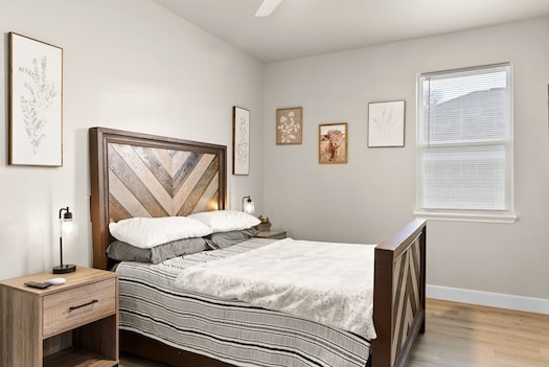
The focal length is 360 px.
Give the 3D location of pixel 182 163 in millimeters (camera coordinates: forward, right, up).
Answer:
(3500, -868, 192)

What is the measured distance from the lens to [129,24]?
295cm

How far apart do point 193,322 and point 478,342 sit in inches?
83.2

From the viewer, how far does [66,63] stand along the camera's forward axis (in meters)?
2.53

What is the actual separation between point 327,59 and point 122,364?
366 centimetres

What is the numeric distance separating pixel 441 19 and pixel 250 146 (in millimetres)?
2489

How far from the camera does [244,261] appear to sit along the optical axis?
2.62 m

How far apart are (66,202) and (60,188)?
101 mm

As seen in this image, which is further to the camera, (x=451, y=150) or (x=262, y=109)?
(x=262, y=109)

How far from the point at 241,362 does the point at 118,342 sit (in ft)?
3.03

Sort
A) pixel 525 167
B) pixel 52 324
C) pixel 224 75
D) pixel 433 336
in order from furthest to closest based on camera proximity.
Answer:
pixel 224 75, pixel 525 167, pixel 433 336, pixel 52 324

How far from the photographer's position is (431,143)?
3774 mm

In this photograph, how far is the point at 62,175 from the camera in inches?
99.5

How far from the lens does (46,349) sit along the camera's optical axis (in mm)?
2428

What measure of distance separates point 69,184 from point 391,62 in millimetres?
3311

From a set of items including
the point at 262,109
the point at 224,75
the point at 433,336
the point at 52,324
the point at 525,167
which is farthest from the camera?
the point at 262,109

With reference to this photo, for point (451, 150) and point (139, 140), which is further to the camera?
point (451, 150)

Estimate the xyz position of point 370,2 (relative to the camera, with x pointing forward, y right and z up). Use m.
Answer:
(3.02, 0.82, 1.54)

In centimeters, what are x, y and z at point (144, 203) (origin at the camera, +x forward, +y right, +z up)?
(312, -108, -16)

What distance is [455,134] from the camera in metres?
3.66

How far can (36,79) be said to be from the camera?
7.65 ft

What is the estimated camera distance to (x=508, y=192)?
11.2 ft

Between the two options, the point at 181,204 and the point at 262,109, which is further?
the point at 262,109
